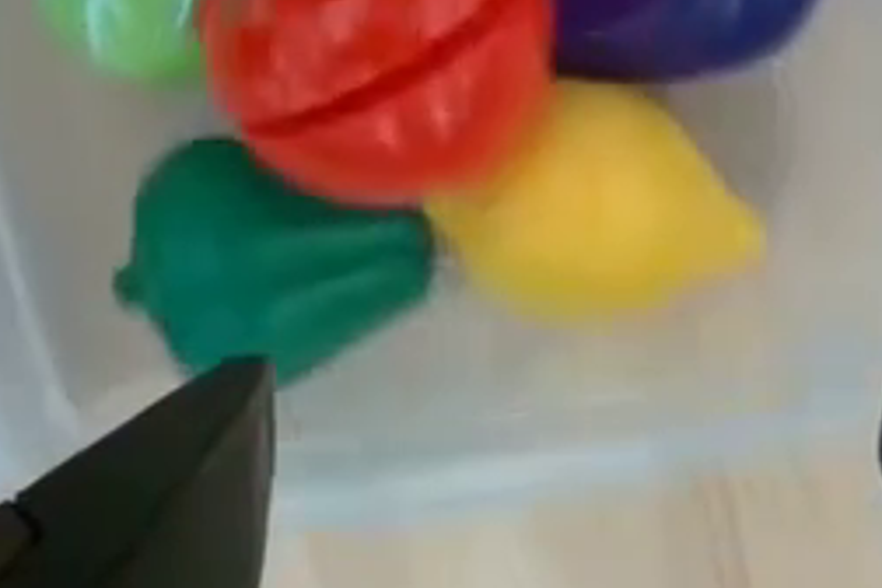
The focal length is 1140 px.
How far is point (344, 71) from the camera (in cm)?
16.1
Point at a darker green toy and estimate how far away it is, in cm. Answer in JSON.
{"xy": [267, 274], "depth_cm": 19.3}
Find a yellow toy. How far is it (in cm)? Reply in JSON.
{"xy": [607, 225], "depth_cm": 18.7}
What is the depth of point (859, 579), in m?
0.236
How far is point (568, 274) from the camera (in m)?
0.191
